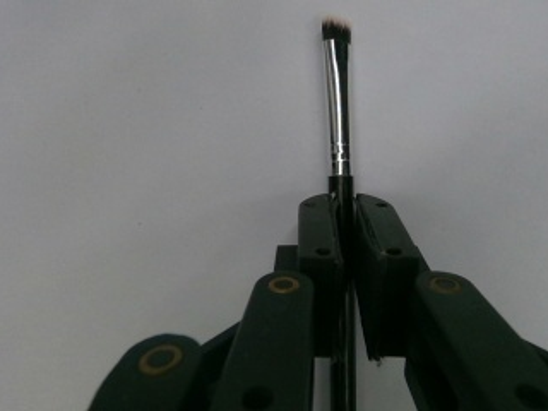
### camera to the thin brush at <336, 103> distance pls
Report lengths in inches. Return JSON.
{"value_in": 4.4}

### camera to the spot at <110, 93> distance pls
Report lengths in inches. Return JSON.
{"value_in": 4.7}

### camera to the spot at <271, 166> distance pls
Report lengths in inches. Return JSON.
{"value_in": 4.5}

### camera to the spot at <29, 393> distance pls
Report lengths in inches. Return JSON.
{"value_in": 4.7}

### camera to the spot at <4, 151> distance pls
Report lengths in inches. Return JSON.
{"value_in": 4.9}

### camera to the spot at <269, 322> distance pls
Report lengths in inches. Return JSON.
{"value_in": 2.4}

